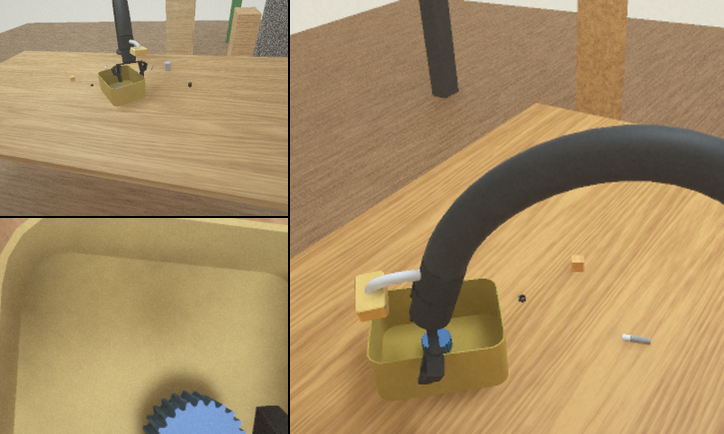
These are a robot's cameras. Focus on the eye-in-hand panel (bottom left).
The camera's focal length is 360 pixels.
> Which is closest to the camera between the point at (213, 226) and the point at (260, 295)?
The point at (213, 226) sits closer.
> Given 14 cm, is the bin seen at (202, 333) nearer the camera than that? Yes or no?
no
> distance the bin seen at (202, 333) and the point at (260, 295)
Best guess: 3.9 cm.
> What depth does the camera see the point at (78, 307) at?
The camera is 17.4 cm from the point at (78, 307).
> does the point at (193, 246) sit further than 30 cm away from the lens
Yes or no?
no
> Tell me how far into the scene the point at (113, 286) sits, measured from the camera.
It's roughly 17.8 cm from the lens.
